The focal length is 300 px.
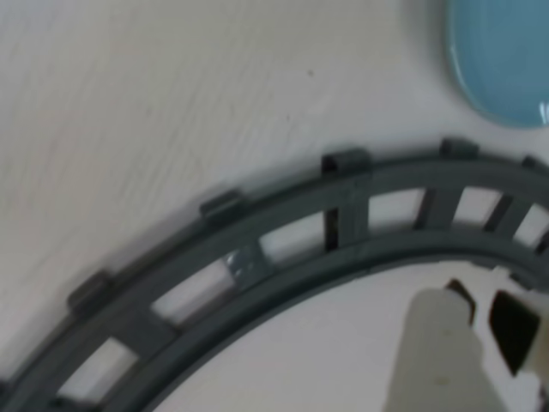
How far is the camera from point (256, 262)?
0.122 meters

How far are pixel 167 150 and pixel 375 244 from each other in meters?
0.098

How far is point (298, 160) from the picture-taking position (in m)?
0.114

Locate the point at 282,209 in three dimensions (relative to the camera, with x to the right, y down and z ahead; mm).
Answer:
(12, -6, 112)

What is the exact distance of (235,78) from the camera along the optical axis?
9.8cm

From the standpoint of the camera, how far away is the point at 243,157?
10.8cm

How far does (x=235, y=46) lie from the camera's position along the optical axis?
0.095 metres

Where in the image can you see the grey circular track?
[256, 267]

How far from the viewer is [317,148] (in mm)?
114

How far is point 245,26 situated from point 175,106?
33 mm

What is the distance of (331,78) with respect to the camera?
4.18 inches

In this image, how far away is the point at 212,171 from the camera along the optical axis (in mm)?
107

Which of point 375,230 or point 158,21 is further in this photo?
point 375,230

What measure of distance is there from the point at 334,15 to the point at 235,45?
1.37 inches

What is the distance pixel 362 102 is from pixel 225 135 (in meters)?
0.054

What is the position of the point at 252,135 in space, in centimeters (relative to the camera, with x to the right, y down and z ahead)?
(0.1, -3.2, 10.6)

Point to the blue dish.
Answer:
(505, 60)
